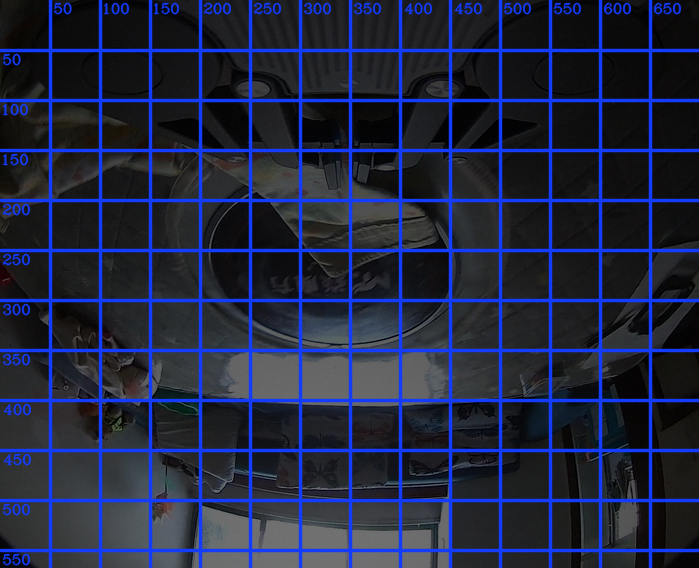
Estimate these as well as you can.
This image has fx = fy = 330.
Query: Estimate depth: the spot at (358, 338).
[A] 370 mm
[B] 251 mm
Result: [A]
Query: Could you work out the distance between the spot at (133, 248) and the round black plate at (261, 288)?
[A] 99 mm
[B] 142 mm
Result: [B]
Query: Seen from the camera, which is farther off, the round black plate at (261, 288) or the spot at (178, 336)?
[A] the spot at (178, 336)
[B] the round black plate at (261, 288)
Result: [A]
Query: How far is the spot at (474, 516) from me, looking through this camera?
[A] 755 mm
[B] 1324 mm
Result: [B]
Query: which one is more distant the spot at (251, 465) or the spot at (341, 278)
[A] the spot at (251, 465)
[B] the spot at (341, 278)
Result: [A]
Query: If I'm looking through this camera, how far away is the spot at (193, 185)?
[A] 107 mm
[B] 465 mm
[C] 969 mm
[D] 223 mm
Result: [D]
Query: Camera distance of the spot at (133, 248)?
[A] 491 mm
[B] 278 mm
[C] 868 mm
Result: [B]
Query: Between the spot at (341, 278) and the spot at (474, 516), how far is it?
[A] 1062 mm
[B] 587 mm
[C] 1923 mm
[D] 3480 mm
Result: [C]
